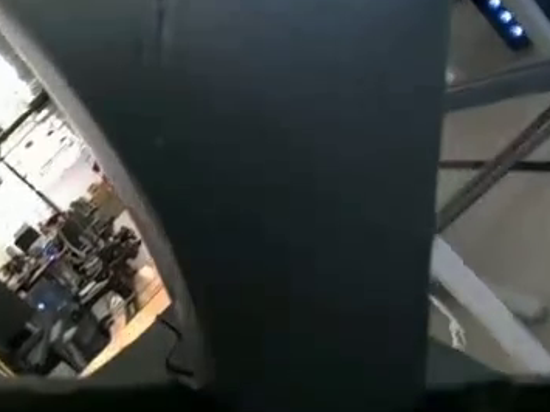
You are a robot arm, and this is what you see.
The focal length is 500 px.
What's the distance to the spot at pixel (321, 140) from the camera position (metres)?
Around 0.056 metres.

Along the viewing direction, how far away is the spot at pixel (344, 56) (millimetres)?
Around 56 millimetres.

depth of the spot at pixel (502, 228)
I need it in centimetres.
Around 231.3 centimetres.

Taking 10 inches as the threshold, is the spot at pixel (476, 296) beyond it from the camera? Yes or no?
Yes.

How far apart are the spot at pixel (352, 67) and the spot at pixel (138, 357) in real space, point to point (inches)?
Around 1.7 inches.

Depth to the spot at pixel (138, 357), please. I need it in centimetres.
Around 6.2 centimetres.

